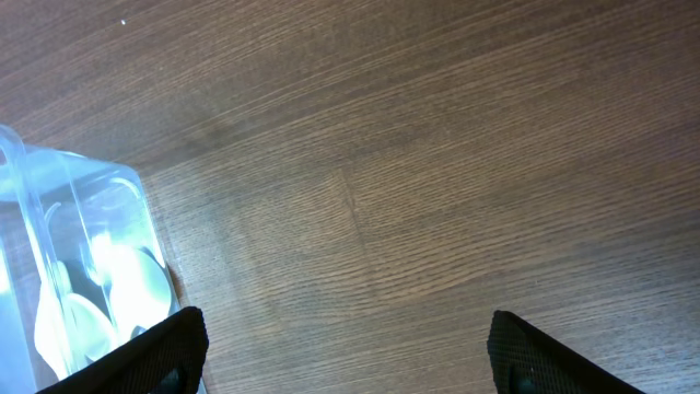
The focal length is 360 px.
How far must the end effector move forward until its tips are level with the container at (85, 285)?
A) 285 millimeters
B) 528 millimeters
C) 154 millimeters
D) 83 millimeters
C

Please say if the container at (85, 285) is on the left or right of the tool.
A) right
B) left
B

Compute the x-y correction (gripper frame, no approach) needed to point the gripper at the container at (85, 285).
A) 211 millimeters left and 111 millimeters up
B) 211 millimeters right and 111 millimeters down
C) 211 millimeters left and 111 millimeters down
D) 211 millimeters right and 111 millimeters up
C

